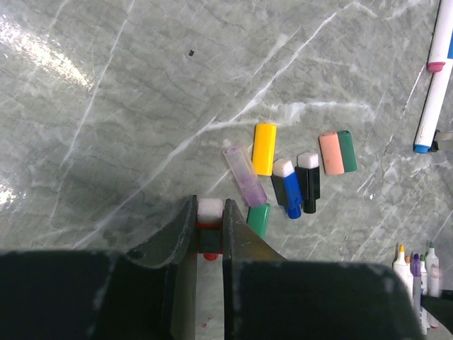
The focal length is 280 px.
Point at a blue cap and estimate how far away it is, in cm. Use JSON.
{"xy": [420, 149], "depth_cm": 26.5}
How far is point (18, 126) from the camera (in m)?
0.109
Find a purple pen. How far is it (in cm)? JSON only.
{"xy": [239, 162], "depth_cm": 15.9}
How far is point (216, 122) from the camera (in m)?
0.154
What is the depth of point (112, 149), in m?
0.128
